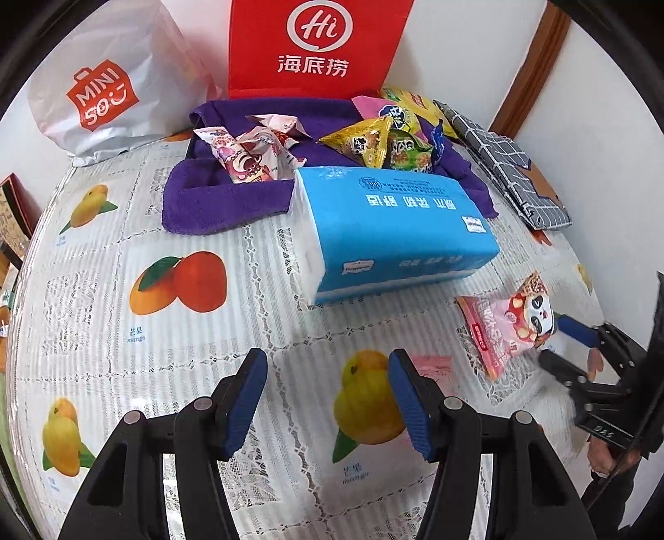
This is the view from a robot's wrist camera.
The fruit-print tablecloth at pixel (179, 287) has a depth from the camera of seventeen centimetres.
The camera sees the panda snack packet at pixel (525, 322) at a depth of sixteen centimetres.
The segment joining the surface at (497, 419) and the blue tissue pack at pixel (390, 224) has a length of twelve centimetres.
From where the picture was taken, the blue tissue pack at pixel (390, 224) is about fifteen centimetres away.
Of the pink packet at pixel (484, 332) and the surface at (497, 419), the shallower in depth is the surface at (497, 419).
